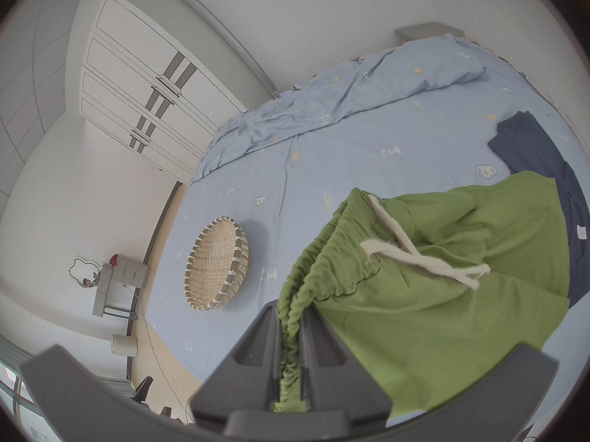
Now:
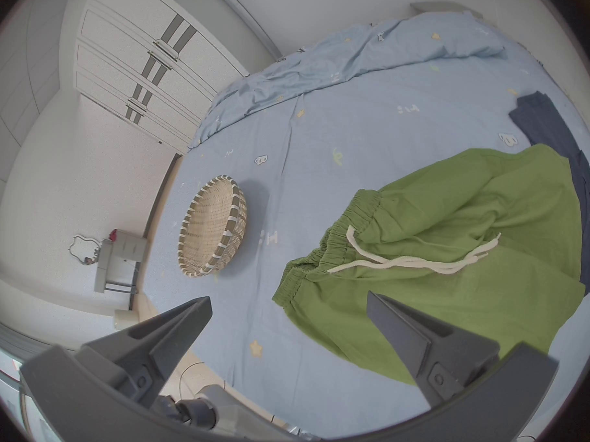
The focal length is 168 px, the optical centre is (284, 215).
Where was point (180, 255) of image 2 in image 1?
[187, 289]
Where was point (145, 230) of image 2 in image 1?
[145, 256]
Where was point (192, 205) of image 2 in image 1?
[197, 242]
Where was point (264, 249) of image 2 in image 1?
[264, 285]
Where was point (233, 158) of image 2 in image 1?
[234, 197]
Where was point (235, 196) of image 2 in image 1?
[238, 239]
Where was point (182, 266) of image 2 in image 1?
[188, 299]
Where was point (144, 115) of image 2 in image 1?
[147, 145]
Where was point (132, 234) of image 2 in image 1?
[133, 260]
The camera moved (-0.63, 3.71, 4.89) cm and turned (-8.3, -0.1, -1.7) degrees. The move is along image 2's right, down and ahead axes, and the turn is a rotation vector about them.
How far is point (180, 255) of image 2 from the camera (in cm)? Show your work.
Same point in image 1: (187, 289)
Lens distortion: too large to triangulate
Estimated depth ≈ 43.9 cm
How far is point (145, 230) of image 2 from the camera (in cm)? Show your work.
Same point in image 1: (145, 256)
Lens distortion: too large to triangulate
Estimated depth ≈ 254.7 cm
